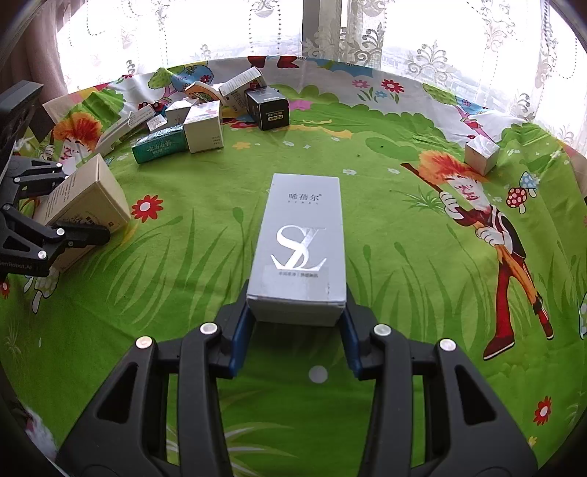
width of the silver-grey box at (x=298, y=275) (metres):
0.041
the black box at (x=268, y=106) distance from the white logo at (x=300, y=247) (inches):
8.4
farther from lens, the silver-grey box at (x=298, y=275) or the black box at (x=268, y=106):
black box
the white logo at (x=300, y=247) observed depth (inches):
4.1
